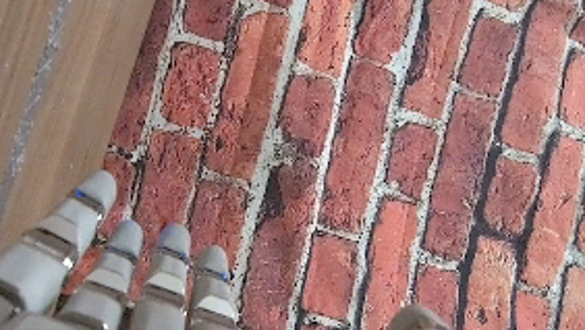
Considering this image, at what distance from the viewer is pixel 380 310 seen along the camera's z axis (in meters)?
0.532

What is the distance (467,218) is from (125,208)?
1.339 ft

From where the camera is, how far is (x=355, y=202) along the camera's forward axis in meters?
0.549

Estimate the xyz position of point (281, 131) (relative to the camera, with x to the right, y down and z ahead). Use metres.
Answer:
(-0.017, -0.032, 0.530)

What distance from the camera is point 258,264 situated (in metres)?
0.498

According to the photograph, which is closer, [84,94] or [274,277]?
[84,94]

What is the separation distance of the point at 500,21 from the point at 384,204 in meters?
0.253

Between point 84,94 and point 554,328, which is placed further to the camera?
point 554,328

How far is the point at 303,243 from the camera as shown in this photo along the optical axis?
1.697 feet

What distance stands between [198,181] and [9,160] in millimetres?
287

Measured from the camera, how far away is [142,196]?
1.614 ft

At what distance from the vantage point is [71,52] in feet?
0.917

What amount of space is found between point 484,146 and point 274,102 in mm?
266

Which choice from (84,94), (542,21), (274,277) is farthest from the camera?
(542,21)

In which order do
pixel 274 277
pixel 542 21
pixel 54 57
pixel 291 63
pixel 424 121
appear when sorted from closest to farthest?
1. pixel 54 57
2. pixel 274 277
3. pixel 291 63
4. pixel 424 121
5. pixel 542 21

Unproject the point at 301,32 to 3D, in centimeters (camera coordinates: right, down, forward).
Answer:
(0.5, -13.6, 55.6)

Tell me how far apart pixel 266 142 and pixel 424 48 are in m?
0.220

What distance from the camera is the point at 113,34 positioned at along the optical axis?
14.49 inches

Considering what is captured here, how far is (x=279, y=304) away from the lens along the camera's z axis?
1.623ft

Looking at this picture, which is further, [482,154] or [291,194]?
[482,154]

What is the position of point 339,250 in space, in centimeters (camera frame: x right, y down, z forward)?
(5.0, 9.1, 53.1)

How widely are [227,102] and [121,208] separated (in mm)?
160

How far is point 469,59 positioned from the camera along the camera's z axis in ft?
2.030
